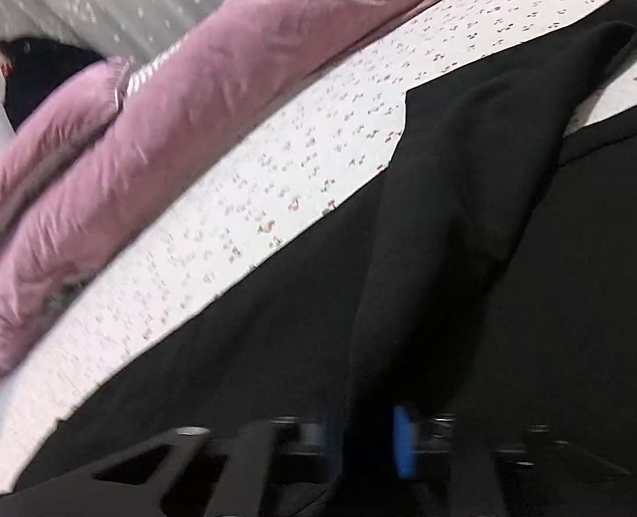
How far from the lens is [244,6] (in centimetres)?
60.2

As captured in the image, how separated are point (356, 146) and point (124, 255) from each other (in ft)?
1.552

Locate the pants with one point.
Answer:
(617, 352)

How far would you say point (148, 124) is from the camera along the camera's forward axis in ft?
2.064

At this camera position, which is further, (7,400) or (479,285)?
(7,400)

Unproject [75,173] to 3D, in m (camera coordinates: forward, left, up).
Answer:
(0.683, 0.426, 0.157)

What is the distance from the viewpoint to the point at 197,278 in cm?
38.1

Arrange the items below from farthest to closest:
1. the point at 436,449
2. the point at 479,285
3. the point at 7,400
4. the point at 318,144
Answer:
the point at 7,400 > the point at 318,144 > the point at 479,285 > the point at 436,449

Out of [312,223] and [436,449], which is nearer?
[436,449]

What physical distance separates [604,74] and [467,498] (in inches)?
10.31

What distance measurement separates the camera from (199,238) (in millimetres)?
458

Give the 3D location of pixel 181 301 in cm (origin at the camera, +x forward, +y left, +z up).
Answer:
(37.5, 12.0, -3.6)

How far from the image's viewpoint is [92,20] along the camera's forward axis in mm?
1965

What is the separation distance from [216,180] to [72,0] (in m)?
2.268

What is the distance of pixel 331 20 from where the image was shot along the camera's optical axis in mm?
583

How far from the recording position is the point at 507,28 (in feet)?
1.160

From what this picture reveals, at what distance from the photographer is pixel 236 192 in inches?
18.58

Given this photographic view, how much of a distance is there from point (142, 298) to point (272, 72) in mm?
370
